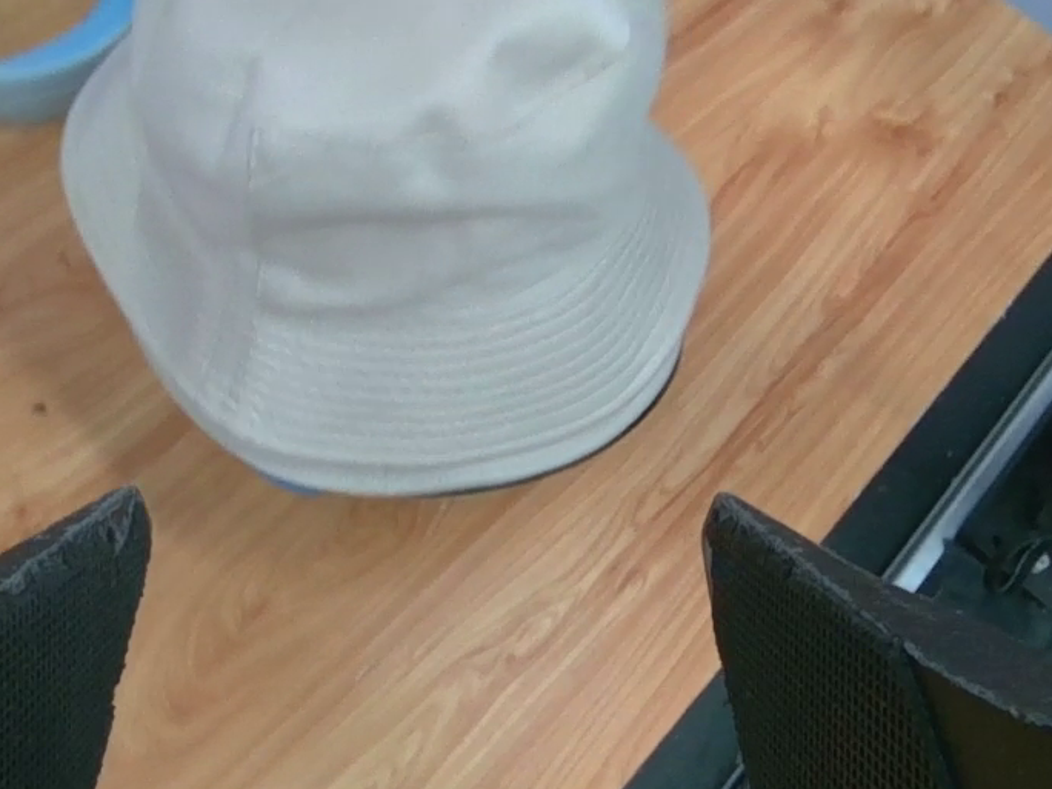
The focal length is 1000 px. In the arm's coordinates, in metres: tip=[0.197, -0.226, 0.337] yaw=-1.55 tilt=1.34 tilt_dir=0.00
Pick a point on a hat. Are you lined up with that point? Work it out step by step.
Hat: at (385, 191)
Spot straight below the gripper: (352, 758)
Offset right in the picture ≈ -0.003 m
Offset up in the picture ≈ 0.133 m
Picture right, in the arm's axes = (cos(yaw), sin(yaw)) = (cos(-1.55), sin(-1.55)) = (0.021, -1.000)
Picture up, in the arm's axes = (-sin(yaw), cos(yaw)) = (1.000, 0.021)
Move = offset right × picture right + offset up × picture up = -0.003 × (0.021, -1.000) + 0.133 × (1.000, 0.021) = (0.133, 0.006) m
Target = tip + move = (0.197, -0.226) + (0.133, 0.006) = (0.330, -0.220) m
Distance to move = √(0.133² + 0.006²) = 0.133 m
Lined up (within 0.02 m)? 0.133 ≥ 0.02, so no
